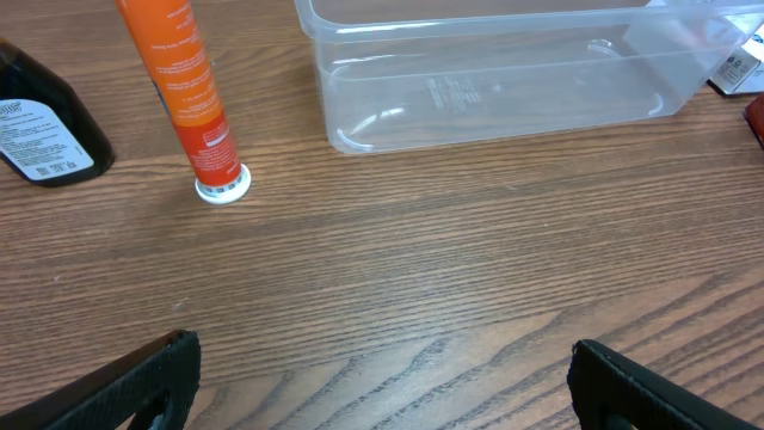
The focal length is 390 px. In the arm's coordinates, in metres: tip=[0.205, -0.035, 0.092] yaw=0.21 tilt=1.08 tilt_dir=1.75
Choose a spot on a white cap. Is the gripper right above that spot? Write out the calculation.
White cap: at (221, 195)
Spot straight below the gripper: (366, 419)
Error right in the image ~ -0.095 m
Error up in the image ~ 0.121 m
Image right, in the arm's axes = (cos(yaw), sin(yaw)) = (cos(0.21), sin(0.21)) = (0.978, 0.208)
Image up, in the arm's axes = (-sin(yaw), cos(yaw)) = (-0.208, 0.978)
Move = error right * image right + error up * image up = -0.095 * (0.978, 0.208) + 0.121 * (-0.208, 0.978) = (-0.118, 0.099) m
Goal = tip + move = (0.205, -0.035) + (-0.118, 0.099) = (0.087, 0.064) m
Distance to move = sqrt((-0.118)**2 + 0.099**2) = 0.154 m
Lined up (within 0.02 m)? 0.154 >= 0.02, so no
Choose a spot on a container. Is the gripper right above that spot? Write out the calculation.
Container: at (447, 71)
Spot straight below the gripper: (366, 419)
Error right in the image ~ 0.038 m
Error up in the image ~ 0.171 m
Image right, in the arm's axes = (cos(yaw), sin(yaw)) = (cos(0.21), sin(0.21)) = (0.978, 0.208)
Image up, in the arm's axes = (-sin(yaw), cos(yaw)) = (-0.208, 0.978)
Move = error right * image right + error up * image up = 0.038 * (0.978, 0.208) + 0.171 * (-0.208, 0.978) = (0.002, 0.175) m
Goal = tip + move = (0.205, -0.035) + (0.002, 0.175) = (0.207, 0.140) m
Distance to move = sqrt(0.002**2 + 0.175**2) = 0.175 m
Lined up (within 0.02 m)? 0.175 >= 0.02, so no
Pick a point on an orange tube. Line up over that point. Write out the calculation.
Orange tube: at (160, 19)
Spot straight below the gripper: (366, 419)
Error right in the image ~ -0.091 m
Error up in the image ~ 0.126 m
Image right, in the arm's axes = (cos(yaw), sin(yaw)) = (cos(0.21), sin(0.21)) = (0.978, 0.208)
Image up, in the arm's axes = (-sin(yaw), cos(yaw)) = (-0.208, 0.978)
Move = error right * image right + error up * image up = -0.091 * (0.978, 0.208) + 0.126 * (-0.208, 0.978) = (-0.115, 0.104) m
Goal = tip + move = (0.205, -0.035) + (-0.115, 0.104) = (0.090, 0.069) m
Distance to move = sqrt((-0.115)**2 + 0.104**2) = 0.155 m
Already lined up (within 0.02 m)? 0.155 >= 0.02, so no
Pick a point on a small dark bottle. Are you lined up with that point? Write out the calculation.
Small dark bottle: at (56, 151)
Spot straight below the gripper: (366, 419)
Error right in the image ~ -0.189 m
Error up in the image ~ 0.133 m
Image right, in the arm's axes = (cos(yaw), sin(yaw)) = (cos(0.21), sin(0.21)) = (0.978, 0.208)
Image up, in the arm's axes = (-sin(yaw), cos(yaw)) = (-0.208, 0.978)
Move = error right * image right + error up * image up = -0.189 * (0.978, 0.208) + 0.133 * (-0.208, 0.978) = (-0.213, 0.091) m
Goal = tip + move = (0.205, -0.035) + (-0.213, 0.091) = (-0.008, 0.056) m
Distance to move = sqrt((-0.213)**2 + 0.091**2) = 0.232 m
Lined up (within 0.02 m)? 0.232 >= 0.02, so no
